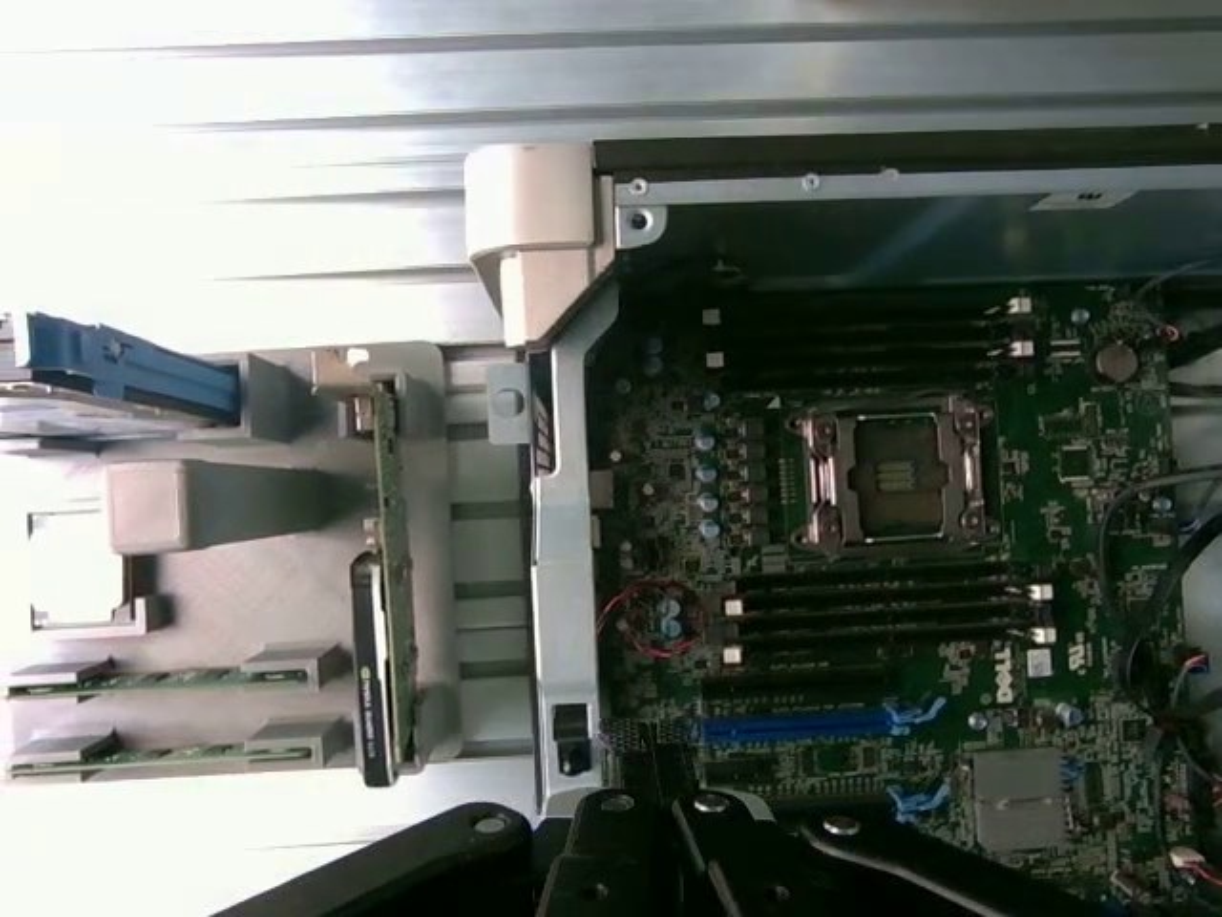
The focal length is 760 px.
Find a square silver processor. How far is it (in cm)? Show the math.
Position in the image: (892, 467)
Endpoints: (808, 480), (979, 469)
Span in the image = sqrt((979 - 808)**2 + (480 - 469)**2) = 171 px
Physical span ~ 8.4 cm
Distance = focal length * physical span / span in the image = 760 * 8.4 / 171 = 37.3 cm
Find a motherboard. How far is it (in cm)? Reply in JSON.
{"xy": [854, 488], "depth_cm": 36.2}
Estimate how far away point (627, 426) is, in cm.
36.3
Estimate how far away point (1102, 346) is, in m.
0.367
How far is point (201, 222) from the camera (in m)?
0.381
